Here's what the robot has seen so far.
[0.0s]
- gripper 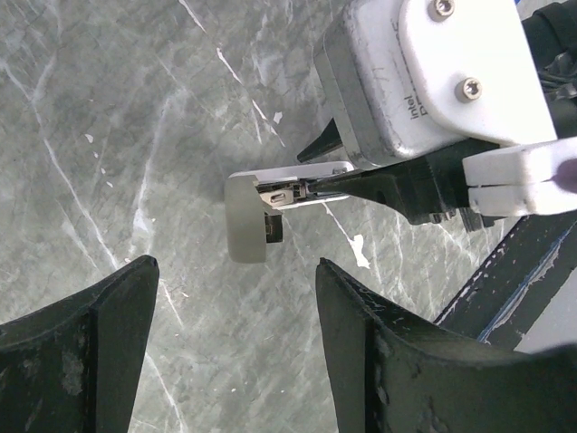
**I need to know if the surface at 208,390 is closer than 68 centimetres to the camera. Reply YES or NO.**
YES

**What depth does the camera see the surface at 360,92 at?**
9.9 centimetres

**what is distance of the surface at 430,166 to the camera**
10.1 centimetres

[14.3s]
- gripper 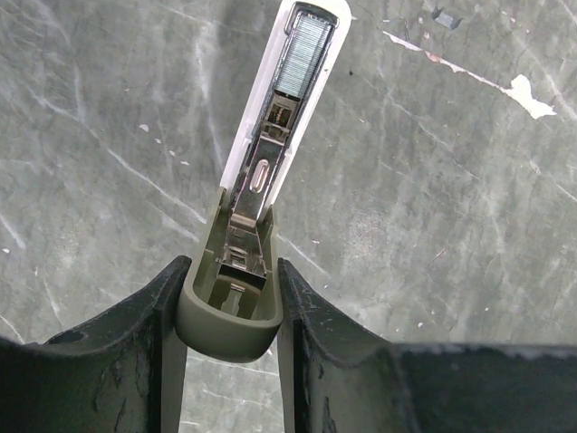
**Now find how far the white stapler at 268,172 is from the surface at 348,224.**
9.2 centimetres

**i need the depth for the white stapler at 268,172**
16.4 centimetres

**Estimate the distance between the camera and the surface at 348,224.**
24.2 centimetres

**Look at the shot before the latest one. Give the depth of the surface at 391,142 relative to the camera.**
9.7 centimetres

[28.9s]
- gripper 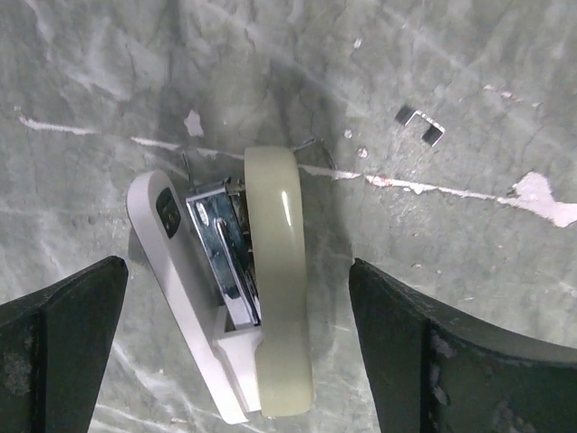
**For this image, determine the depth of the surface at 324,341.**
17.2 centimetres

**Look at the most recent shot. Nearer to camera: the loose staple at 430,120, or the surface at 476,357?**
the surface at 476,357

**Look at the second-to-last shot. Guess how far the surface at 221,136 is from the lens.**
22.2 centimetres

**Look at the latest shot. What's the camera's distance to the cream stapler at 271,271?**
12.4 centimetres

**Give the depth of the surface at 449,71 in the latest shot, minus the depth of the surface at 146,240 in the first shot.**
-11.7 centimetres

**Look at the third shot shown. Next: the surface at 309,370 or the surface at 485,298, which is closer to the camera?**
the surface at 309,370

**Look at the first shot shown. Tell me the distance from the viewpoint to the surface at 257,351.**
30.4 centimetres

